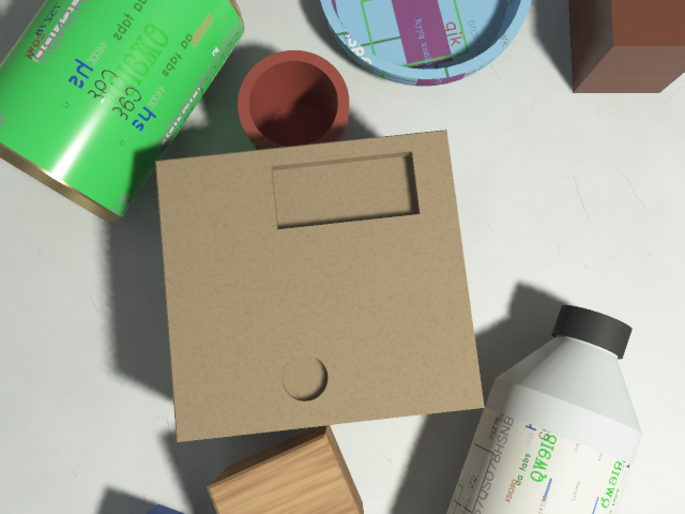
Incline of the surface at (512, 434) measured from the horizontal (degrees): 47
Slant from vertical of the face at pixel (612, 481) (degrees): 54
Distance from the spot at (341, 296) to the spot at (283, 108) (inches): 5.0
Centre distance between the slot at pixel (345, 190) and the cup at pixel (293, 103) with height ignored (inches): 2.0
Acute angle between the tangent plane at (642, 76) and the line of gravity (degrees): 0
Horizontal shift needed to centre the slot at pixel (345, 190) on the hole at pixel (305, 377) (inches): 2.8
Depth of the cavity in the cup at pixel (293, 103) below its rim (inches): 1.7
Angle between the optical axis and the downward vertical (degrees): 8
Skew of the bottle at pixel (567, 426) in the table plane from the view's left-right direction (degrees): 69
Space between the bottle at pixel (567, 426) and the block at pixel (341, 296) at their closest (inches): 0.4
